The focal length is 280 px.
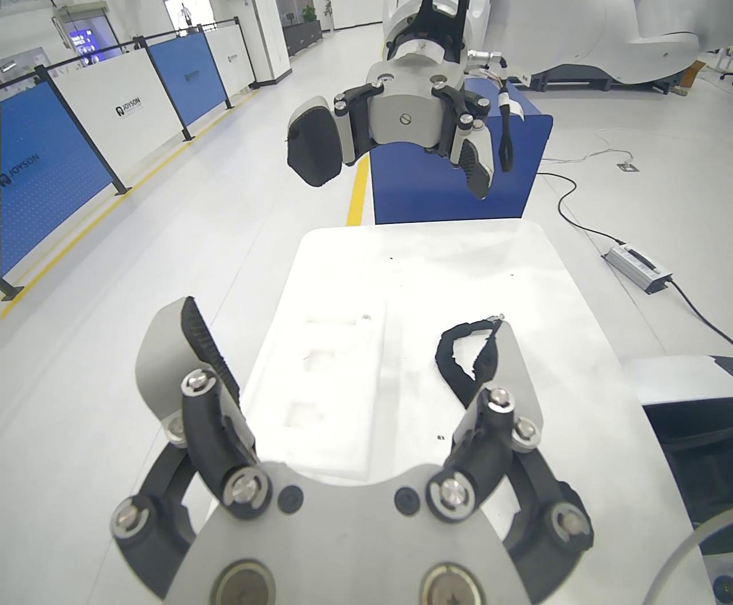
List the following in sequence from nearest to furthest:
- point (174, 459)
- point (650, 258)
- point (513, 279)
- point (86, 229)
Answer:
point (174, 459) → point (513, 279) → point (650, 258) → point (86, 229)

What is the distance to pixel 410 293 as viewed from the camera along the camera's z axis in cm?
55.5

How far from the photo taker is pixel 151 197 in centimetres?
256.8

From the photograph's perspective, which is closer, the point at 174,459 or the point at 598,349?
the point at 174,459

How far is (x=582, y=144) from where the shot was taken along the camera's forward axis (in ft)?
6.950

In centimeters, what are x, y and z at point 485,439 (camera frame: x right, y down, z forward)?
(3.7, 3.6, 7.4)

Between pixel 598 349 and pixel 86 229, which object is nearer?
pixel 598 349

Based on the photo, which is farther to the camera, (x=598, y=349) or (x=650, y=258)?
(x=650, y=258)

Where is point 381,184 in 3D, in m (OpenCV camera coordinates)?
(0.081, -0.326, 0.723)

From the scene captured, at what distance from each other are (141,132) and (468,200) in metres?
3.903

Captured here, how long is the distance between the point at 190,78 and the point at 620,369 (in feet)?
17.157

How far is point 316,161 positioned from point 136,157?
12.932ft

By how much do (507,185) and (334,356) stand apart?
0.605 metres

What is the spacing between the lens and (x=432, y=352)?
462 millimetres

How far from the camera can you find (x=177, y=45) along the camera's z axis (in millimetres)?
3251

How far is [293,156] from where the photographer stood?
0.198 m

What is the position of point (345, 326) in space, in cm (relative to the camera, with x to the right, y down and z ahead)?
(-1.0, 3.5, 49.0)

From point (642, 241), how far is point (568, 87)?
3095 millimetres

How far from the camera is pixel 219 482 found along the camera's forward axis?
0.062 m

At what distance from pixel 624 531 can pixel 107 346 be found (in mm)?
1947

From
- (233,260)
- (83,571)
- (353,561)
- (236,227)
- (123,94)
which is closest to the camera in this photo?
(353,561)

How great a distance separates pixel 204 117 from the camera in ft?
13.344

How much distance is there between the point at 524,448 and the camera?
76 mm
